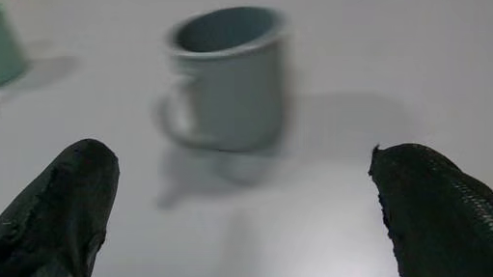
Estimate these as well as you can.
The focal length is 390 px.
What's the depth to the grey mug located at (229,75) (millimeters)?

around 240 millimeters

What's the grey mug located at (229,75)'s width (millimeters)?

around 77 millimeters

